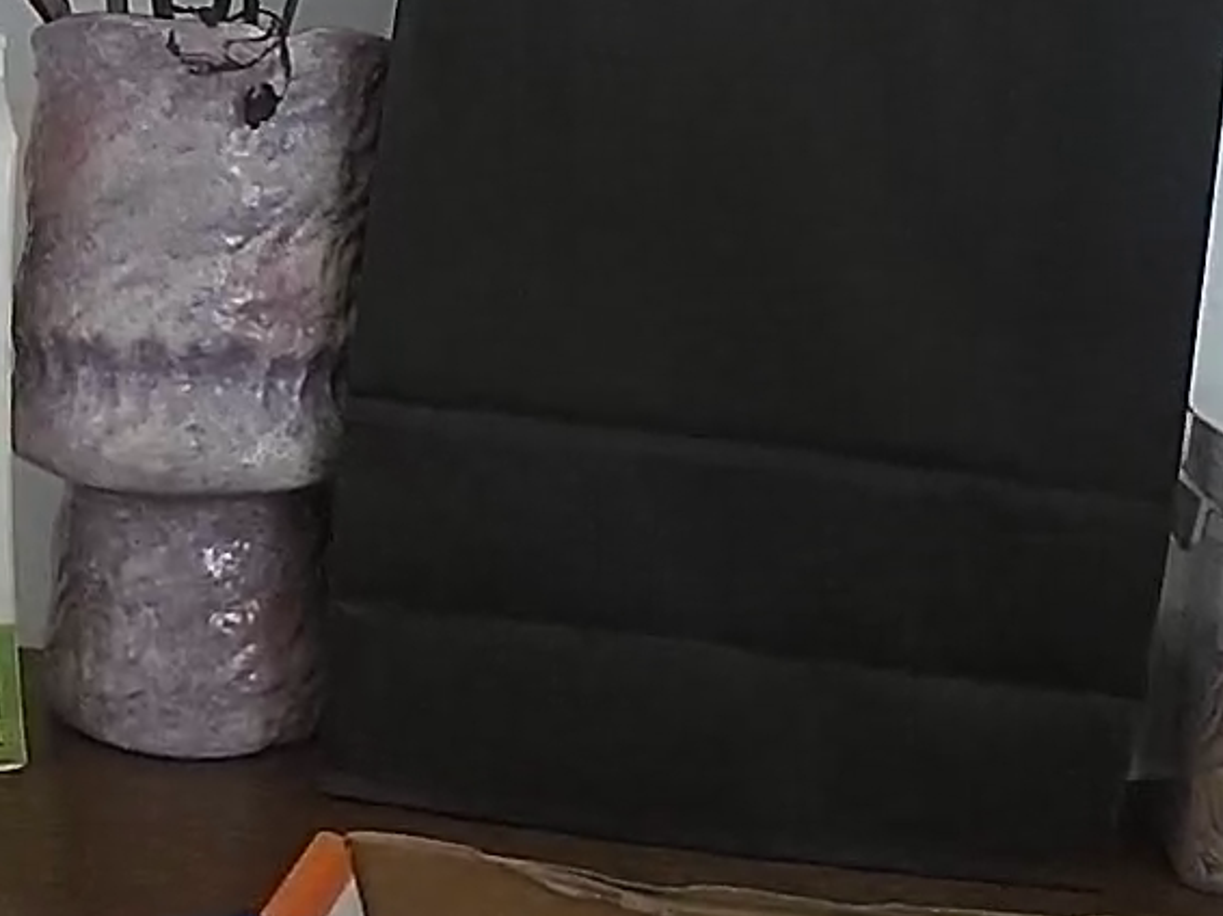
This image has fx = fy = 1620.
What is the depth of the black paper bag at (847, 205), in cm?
48.4
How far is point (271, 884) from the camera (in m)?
0.433
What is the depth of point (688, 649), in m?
0.490
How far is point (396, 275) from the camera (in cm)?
47.6
